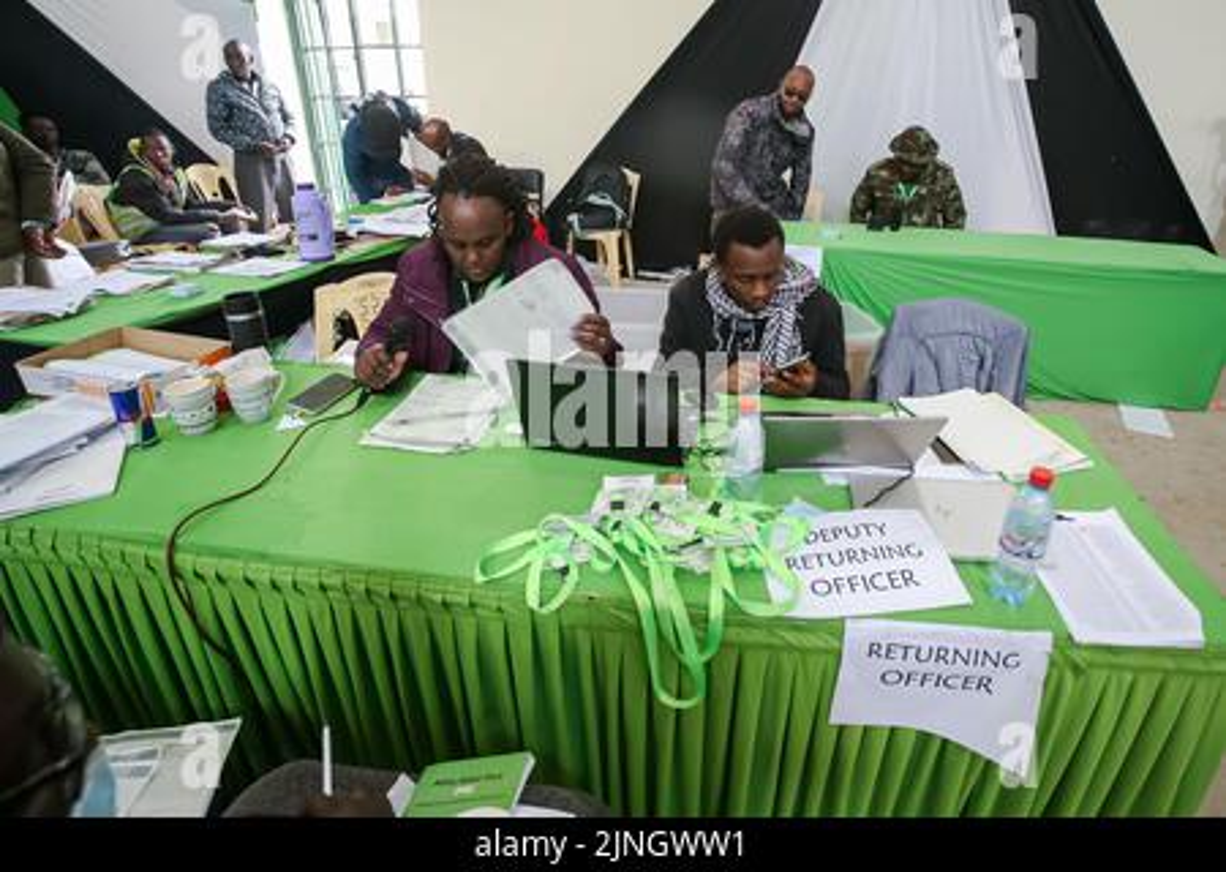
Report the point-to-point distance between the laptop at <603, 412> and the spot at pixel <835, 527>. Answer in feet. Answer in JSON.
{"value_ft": 1.5}
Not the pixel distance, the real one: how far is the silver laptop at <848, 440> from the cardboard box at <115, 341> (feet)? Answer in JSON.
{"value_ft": 5.5}
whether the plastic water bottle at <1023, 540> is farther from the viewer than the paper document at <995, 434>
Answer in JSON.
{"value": false}
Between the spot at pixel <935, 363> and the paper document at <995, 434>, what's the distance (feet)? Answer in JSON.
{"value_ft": 1.6}
